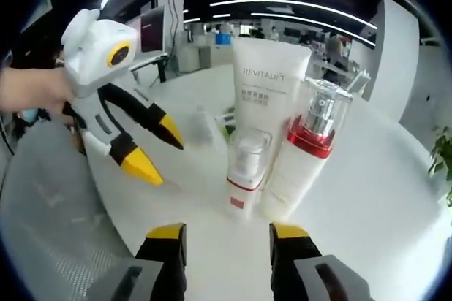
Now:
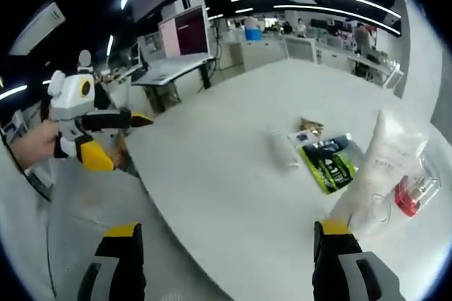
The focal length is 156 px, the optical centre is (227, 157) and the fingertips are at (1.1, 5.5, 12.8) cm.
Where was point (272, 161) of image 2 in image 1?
[192, 135]
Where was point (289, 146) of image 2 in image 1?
[210, 122]
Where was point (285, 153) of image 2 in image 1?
[202, 126]
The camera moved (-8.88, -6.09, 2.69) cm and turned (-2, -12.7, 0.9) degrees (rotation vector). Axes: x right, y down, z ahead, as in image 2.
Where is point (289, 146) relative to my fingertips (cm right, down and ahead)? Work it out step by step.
In image 1: (210, 122)
Lens distortion: too large to triangulate
Estimated depth ≈ 31.3 cm
Right of the camera ≈ 13.3 cm
Down from the camera ≈ -2.3 cm
From the fingertips = (right, down, depth) − fingertips = (13.3, -2.3, 31.3) − (1.1, 5.5, 12.8) = (12.2, -7.8, 18.5) cm
Between the fingers? no
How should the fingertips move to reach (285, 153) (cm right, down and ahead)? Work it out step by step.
In image 1: (202, 126)
Lens distortion: too large to triangulate
Estimated depth ≈ 28.4 cm
Right of the camera ≈ 11.1 cm
Down from the camera ≈ -0.7 cm
From the fingertips = (right, down, depth) − fingertips = (11.1, -0.7, 28.4) − (1.1, 5.5, 12.8) = (10.0, -6.2, 15.6) cm
Between the fingers? no
